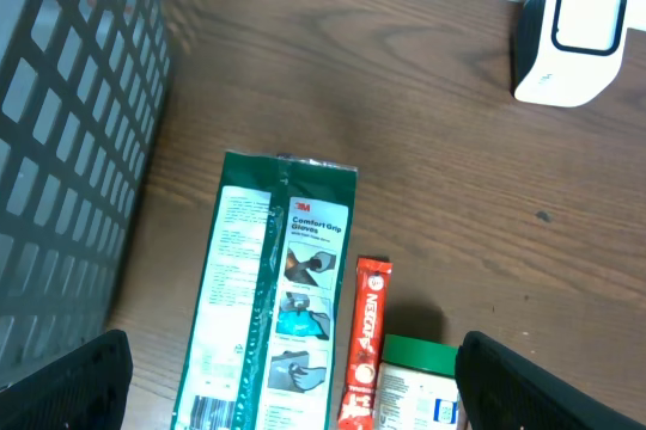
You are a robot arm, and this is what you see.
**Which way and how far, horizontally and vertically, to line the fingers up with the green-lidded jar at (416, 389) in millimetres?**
right 98 mm, down 182 mm

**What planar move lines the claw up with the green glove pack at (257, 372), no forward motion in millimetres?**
left 29 mm, down 204 mm

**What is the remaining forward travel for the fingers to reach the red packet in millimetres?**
roughly 246 mm

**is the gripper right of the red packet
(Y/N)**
N

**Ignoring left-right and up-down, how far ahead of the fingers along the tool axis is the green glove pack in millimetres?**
roughly 176 mm

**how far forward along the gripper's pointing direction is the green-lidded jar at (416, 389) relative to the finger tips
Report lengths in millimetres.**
roughly 139 mm

